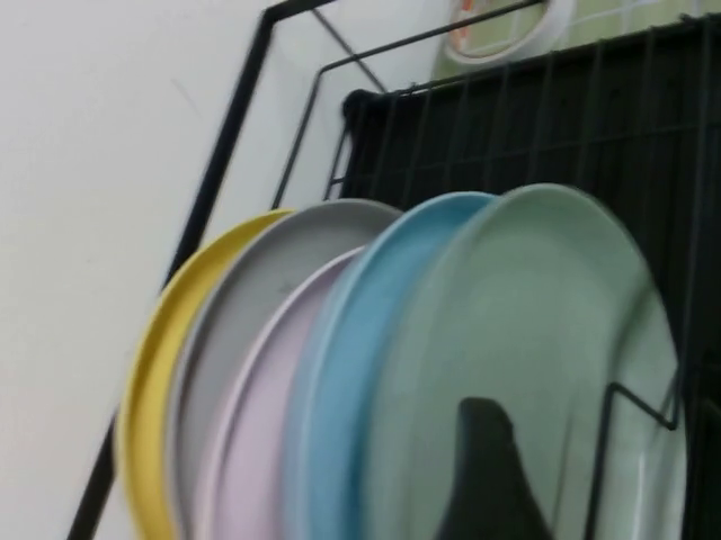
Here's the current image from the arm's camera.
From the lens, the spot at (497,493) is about eight centimetres away.
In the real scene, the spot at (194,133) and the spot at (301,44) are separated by ten centimetres, point to point.
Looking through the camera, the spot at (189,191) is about thirty-four centimetres away.
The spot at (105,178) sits thirty-one centimetres from the camera.
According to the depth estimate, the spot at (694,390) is thirty-two centimetres from the camera.
